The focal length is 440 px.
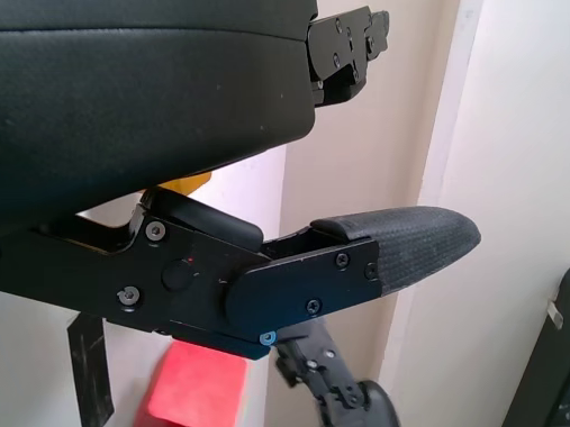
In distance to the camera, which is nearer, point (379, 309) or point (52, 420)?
point (52, 420)

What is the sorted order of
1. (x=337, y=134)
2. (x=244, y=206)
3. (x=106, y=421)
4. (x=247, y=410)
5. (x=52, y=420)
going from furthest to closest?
(x=337, y=134)
(x=247, y=410)
(x=244, y=206)
(x=106, y=421)
(x=52, y=420)

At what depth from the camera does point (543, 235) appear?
3.166 ft

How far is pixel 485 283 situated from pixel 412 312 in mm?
182

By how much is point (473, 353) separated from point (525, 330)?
134mm

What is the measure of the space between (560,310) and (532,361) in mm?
171

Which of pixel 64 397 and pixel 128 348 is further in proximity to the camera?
pixel 128 348

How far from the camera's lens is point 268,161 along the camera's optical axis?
0.62 m

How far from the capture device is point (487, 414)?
1.18 meters

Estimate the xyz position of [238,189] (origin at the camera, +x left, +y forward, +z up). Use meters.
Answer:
(0.050, 0.483, 0.026)

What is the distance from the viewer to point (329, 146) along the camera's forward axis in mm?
955

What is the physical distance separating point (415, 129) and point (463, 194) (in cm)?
17.8

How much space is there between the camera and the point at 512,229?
969mm

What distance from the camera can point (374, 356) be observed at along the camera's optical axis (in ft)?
3.55

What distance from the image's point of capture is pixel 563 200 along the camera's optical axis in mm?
931

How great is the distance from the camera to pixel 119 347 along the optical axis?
25.5 cm

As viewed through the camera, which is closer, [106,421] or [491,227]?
[106,421]

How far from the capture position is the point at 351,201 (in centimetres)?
99.7

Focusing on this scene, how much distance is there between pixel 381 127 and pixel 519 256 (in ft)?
1.42

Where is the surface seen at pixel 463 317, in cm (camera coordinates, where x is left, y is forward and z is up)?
(-43.6, 107.0, -25.4)

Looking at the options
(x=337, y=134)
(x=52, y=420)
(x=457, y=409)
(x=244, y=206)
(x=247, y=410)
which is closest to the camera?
(x=52, y=420)

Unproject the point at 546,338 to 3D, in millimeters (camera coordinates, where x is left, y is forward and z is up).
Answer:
(-619, 1035, -297)

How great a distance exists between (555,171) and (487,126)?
0.17m
